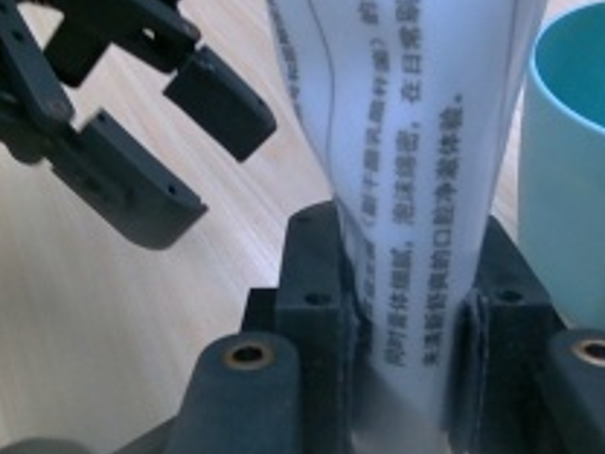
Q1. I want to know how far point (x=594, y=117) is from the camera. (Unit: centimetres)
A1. 24.7 cm.

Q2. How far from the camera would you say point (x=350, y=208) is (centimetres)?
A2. 7.6 cm.

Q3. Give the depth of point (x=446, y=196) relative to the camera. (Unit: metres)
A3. 0.069 m.

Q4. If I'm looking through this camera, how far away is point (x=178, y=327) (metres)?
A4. 0.271 m.

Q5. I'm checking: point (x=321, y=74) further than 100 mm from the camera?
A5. No.

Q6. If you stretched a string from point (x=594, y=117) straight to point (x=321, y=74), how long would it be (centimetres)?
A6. 21.4 cm.

